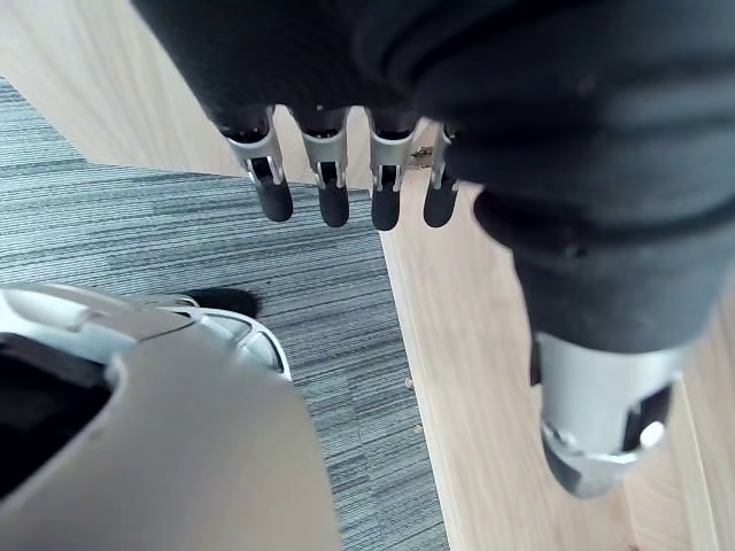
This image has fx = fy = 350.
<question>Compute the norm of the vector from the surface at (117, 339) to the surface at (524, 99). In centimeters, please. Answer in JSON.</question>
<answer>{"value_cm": 17.4}</answer>
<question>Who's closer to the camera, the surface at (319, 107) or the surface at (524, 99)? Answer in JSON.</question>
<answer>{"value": "surface at (524, 99)"}</answer>
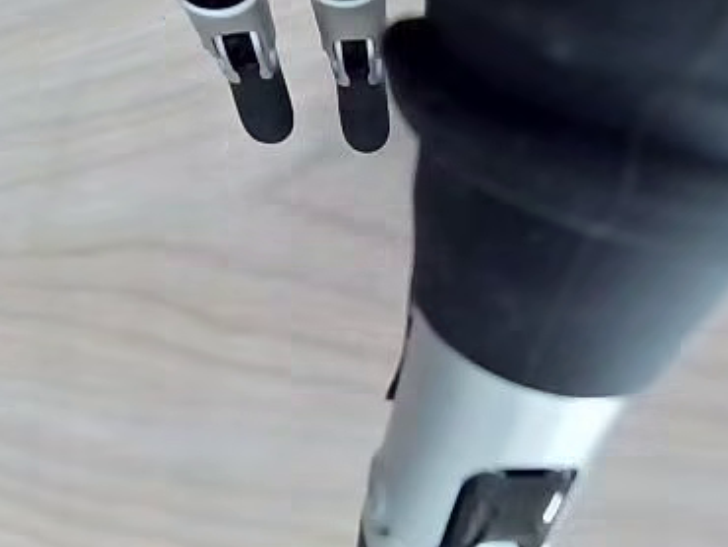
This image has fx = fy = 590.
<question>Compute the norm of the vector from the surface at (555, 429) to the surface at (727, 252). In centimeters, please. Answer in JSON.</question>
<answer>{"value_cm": 3.0}</answer>
